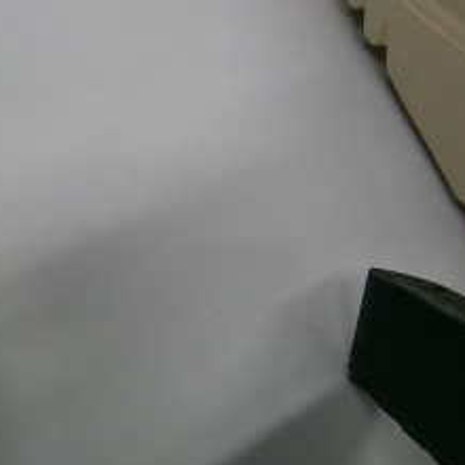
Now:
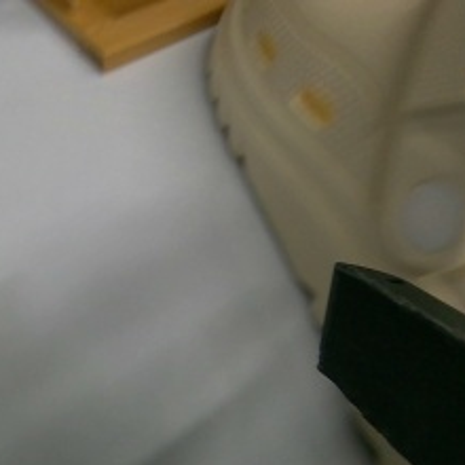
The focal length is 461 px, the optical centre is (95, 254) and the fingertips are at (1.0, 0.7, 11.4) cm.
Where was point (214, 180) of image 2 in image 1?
[341, 75]
